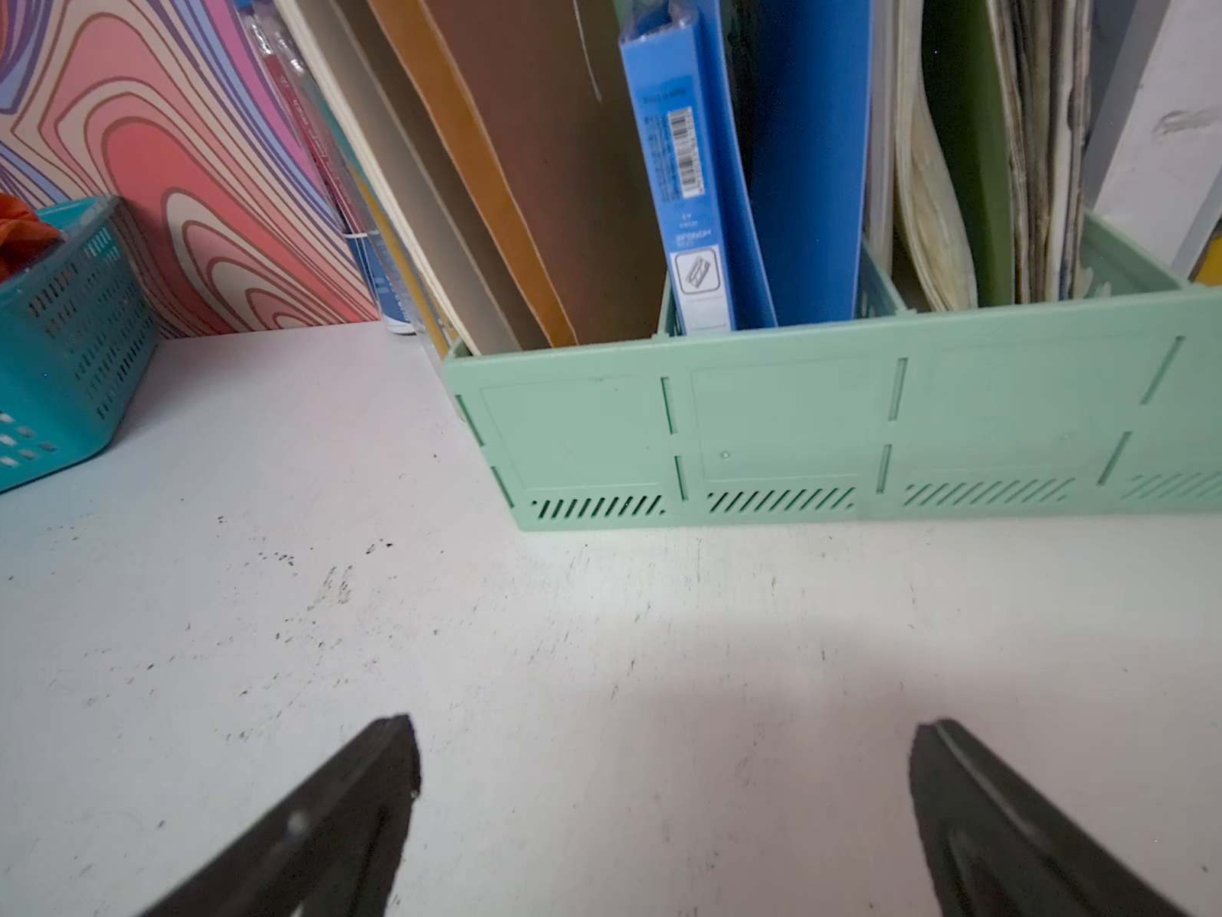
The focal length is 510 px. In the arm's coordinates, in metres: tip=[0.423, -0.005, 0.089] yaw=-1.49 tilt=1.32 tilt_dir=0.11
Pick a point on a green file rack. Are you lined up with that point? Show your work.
Green file rack: at (997, 413)
Spot straight below the gripper: (712, 871)
Offset right in the image ≈ 0.114 m
Offset up in the image ≈ 0.116 m
Image right, in the arm's axes = (cos(yaw), sin(yaw)) = (cos(-1.49), sin(-1.49)) = (0.081, -0.997)
Image up, in the arm's axes = (-sin(yaw), cos(yaw)) = (0.997, 0.081)
Move = offset right × image right + offset up × image up = 0.114 × (0.081, -0.997) + 0.116 × (0.997, 0.081) = (0.125, -0.104) m
Goal = tip + move = (0.423, -0.005) + (0.125, -0.104) = (0.548, -0.109) m
Length of the move = √(0.125² + (-0.104)²) = 0.163 m
Lined up (within 0.02 m)? 0.163 ≥ 0.02, so no
